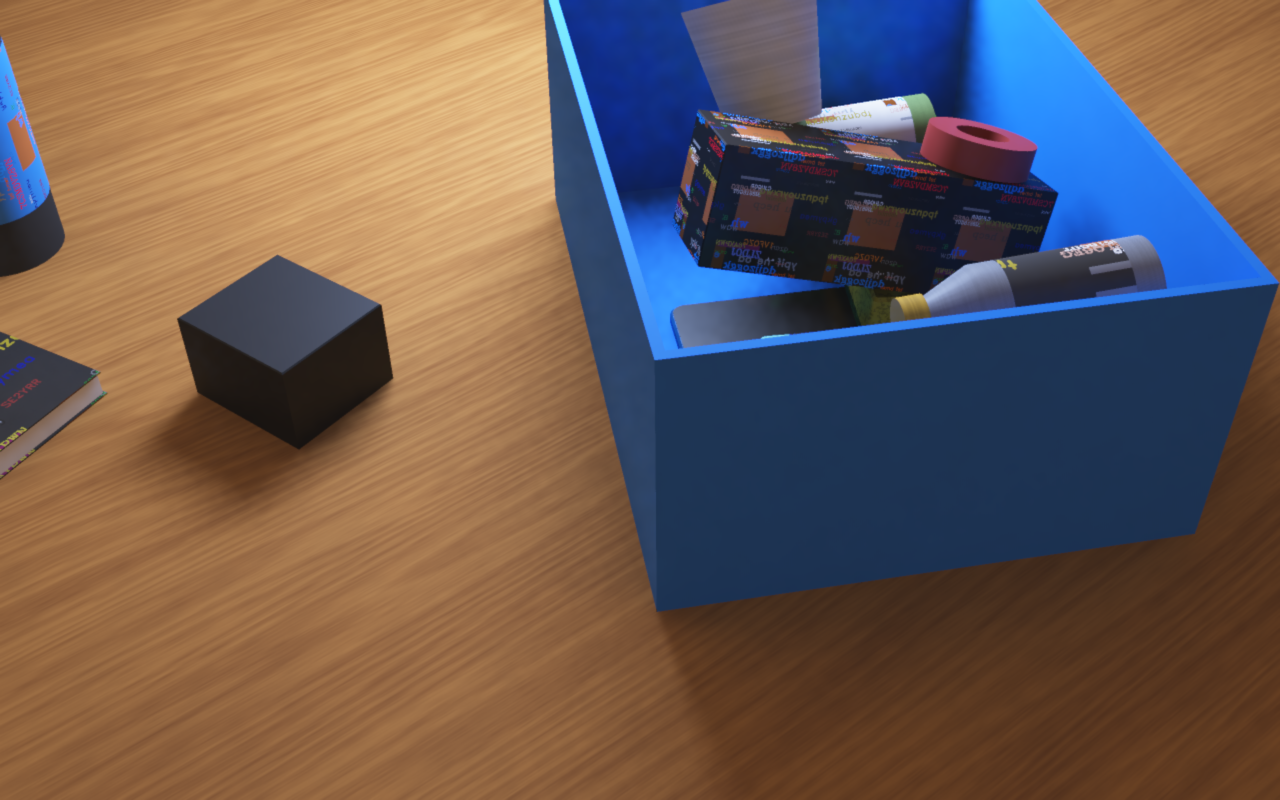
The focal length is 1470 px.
[request] What's the camera depth reading for the cup seen at (x=760, y=57)?
[reply] From the viewpoint of this photo, the cup seen at (x=760, y=57) is 33.7 in away.
[request] Compute the depth of the box seen at (x=844, y=207) in camera coordinates.
[reply] From the viewpoint of this photo, the box seen at (x=844, y=207) is 32.5 in away.
[request] Who's farther from the camera here, point (x=103, y=622) or point (x=1050, y=149)?
[reply] Looking at point (x=103, y=622) and point (x=1050, y=149), the one further back is point (x=1050, y=149).
[request] How far away from the viewer does point (x=48, y=62) sit?
[reply] Point (x=48, y=62) is at a depth of 48.5 in.
[request] How far off is the cup seen at (x=760, y=57) from the box seen at (x=844, y=207)?
[reply] As the crow flies, the box seen at (x=844, y=207) to the cup seen at (x=760, y=57) is 4.2 in.
